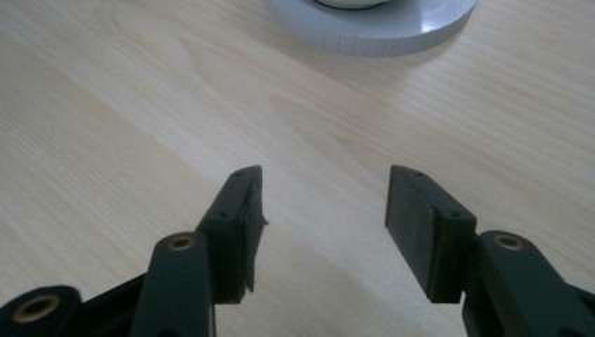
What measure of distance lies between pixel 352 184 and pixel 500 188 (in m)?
0.08

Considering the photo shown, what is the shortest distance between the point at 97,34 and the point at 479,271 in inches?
10.76

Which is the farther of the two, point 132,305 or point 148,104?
point 148,104

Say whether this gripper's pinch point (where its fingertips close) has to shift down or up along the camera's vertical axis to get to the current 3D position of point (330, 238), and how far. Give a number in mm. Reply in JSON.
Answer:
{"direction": "down", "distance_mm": 29}

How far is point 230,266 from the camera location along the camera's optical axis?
73 mm

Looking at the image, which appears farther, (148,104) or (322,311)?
(148,104)

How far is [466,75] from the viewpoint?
0.20m

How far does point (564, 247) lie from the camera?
0.15 meters

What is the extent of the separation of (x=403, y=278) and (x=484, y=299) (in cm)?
8.7

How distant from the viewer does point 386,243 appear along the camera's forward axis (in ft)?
0.51

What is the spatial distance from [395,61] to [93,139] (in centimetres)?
20.0

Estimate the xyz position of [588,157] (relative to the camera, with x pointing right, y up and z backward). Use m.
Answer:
(0.167, 0.006, -0.174)

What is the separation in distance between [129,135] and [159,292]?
158mm

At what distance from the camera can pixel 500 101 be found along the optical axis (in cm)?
19.2

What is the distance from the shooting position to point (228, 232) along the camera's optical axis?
0.07 metres

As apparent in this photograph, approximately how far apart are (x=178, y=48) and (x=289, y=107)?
9.5cm

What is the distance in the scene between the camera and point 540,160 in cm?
17.3

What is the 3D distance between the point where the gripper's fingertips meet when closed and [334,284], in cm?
6.0

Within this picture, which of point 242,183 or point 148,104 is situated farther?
point 148,104

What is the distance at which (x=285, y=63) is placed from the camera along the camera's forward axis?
208 millimetres

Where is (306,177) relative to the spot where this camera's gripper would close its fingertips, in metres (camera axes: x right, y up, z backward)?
(-0.003, 0.001, -0.058)

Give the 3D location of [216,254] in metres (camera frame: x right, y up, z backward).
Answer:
(-0.019, -0.020, -0.072)

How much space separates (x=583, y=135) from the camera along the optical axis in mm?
180

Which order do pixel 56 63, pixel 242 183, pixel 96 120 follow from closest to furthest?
pixel 242 183 < pixel 96 120 < pixel 56 63

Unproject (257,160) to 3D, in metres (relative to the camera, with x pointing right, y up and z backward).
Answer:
(-0.023, 0.004, -0.176)

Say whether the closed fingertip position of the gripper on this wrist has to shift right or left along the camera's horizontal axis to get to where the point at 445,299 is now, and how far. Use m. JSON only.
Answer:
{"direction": "right", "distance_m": 0.029}

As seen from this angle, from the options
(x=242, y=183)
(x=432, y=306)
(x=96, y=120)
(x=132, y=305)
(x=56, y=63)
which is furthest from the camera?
(x=56, y=63)
